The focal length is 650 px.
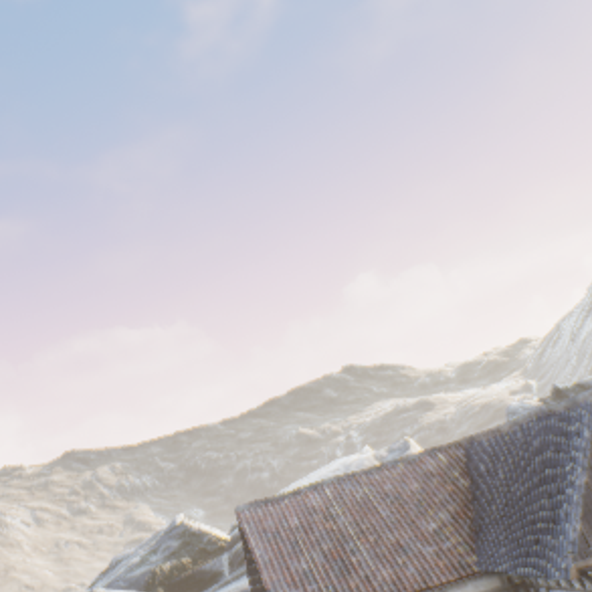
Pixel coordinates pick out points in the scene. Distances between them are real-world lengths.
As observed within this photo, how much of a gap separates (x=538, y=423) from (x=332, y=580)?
687 centimetres

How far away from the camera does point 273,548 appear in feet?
67.8

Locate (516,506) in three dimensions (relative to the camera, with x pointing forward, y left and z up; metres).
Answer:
(19.14, -5.10, -4.92)

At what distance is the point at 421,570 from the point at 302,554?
3158 millimetres

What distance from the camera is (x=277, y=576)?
19.9m

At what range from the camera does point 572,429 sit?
17672 mm

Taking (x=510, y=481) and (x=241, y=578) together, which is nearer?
(x=510, y=481)

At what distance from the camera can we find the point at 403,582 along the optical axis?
19674 millimetres

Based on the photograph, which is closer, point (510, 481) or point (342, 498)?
point (510, 481)

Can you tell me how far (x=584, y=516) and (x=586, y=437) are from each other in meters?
1.64

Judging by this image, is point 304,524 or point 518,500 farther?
point 304,524

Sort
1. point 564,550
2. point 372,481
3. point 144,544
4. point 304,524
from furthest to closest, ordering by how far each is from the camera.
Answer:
1. point 144,544
2. point 372,481
3. point 304,524
4. point 564,550

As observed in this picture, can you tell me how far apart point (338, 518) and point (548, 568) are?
6.50 metres

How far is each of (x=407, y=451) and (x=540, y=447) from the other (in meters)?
23.1

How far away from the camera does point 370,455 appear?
42.6 m

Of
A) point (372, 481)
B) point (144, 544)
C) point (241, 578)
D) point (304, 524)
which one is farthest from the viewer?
point (144, 544)

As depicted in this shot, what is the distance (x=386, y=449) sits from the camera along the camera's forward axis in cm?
4300

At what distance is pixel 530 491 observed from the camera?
1869 centimetres

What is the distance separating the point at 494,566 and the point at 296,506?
569cm

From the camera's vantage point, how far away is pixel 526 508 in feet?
61.0

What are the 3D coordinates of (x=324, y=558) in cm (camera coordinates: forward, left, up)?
(2040, -37, -702)

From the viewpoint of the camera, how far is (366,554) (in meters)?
20.5

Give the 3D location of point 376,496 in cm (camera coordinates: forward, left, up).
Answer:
(2229, -202, -577)
